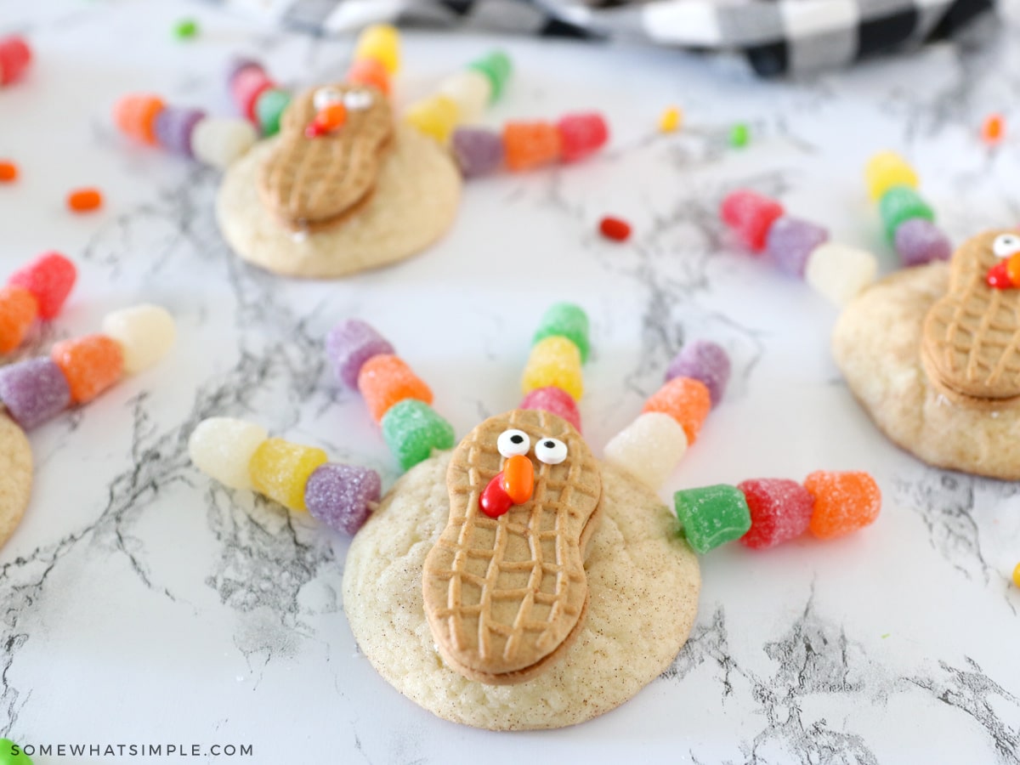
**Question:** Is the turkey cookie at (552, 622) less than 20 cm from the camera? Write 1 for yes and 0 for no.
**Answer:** 0

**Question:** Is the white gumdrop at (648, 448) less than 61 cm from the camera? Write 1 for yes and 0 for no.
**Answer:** 1

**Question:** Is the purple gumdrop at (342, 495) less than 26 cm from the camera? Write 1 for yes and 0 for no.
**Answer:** 0

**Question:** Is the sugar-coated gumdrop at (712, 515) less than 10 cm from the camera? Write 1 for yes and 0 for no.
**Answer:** 0

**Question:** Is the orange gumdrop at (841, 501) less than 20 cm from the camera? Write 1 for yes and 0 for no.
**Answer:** 0

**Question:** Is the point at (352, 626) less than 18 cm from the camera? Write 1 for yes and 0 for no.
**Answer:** 0

